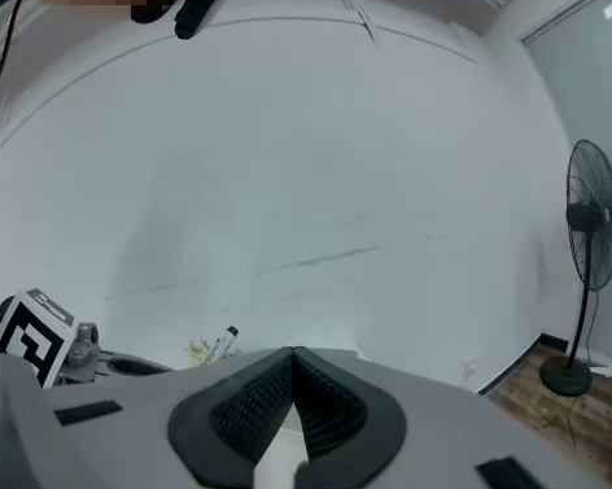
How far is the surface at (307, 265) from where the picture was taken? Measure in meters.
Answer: about 0.615 meters
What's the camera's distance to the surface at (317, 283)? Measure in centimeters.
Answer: about 62.0 centimeters
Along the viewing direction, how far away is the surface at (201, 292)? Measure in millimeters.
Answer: about 559 millimeters
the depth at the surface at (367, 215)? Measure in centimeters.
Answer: about 65.0 centimeters
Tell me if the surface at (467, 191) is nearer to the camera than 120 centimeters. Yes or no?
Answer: yes
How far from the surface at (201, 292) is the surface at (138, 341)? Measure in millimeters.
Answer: about 334 millimeters
